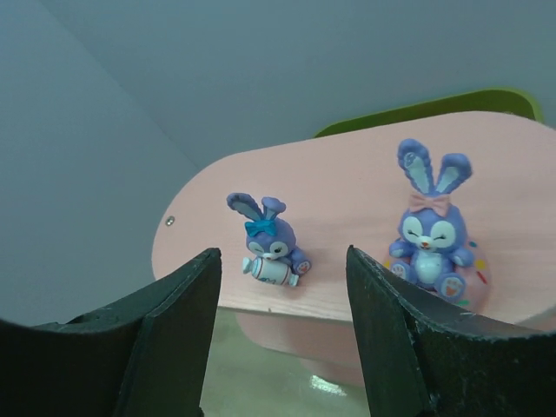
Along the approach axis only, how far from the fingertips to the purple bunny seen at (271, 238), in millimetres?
56 mm.
